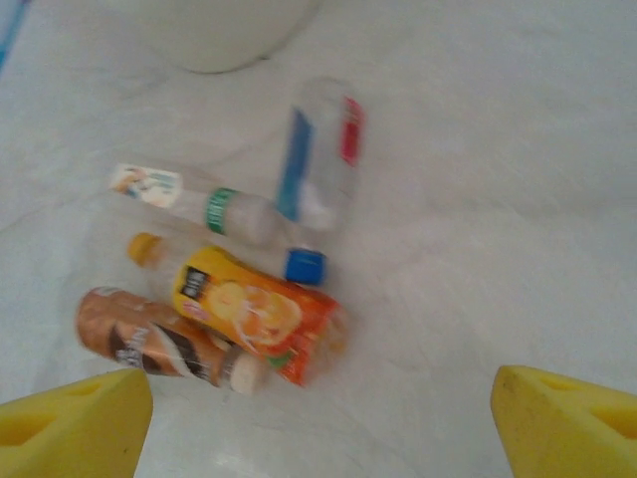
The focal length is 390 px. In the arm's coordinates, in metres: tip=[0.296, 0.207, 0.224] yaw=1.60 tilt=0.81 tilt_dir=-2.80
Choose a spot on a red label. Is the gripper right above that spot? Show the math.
Red label: pixel (350, 144)
Spot straight below the gripper: (408, 368)
Gap right in the picture: about -0.027 m
Gap up in the picture: about 0.165 m
Picture right, in the arm's axes = (cos(yaw), sin(yaw)) = (cos(1.60), sin(1.60)) = (-0.029, 1.000)
Picture up, in the arm's axes = (-sin(yaw), cos(yaw)) = (-1.000, -0.029)
Move = gap right * picture right + gap up * picture up = -0.027 * (-0.029, 1.000) + 0.165 * (-1.000, -0.029) = (-0.164, -0.032) m
Target = tip + move = (0.296, 0.207) + (-0.164, -0.032) = (0.132, 0.175) m
Distance to move = sqrt((-0.164)^2 + (-0.032)^2) = 0.167 m
Lined up (within 0.02 m)? 0.167 >= 0.02, so no
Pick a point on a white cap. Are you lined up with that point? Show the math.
White cap: pixel (249, 372)
Spot straight below the gripper: (408, 368)
Gap right in the picture: about -0.116 m
Gap up in the picture: about -0.002 m
Picture right, in the arm's axes = (cos(yaw), sin(yaw)) = (cos(1.60), sin(1.60)) = (-0.029, 1.000)
Picture up, in the arm's axes = (-sin(yaw), cos(yaw)) = (-1.000, -0.029)
Move = gap right * picture right + gap up * picture up = -0.116 * (-0.029, 1.000) + (-0.002) * (-1.000, -0.029) = (0.005, -0.116) m
Target = tip + move = (0.296, 0.207) + (0.005, -0.116) = (0.301, 0.091) m
Distance to move = sqrt(0.005^2 + (-0.116)^2) = 0.116 m
Lined up (within 0.02 m)? 0.116 >= 0.02, so no
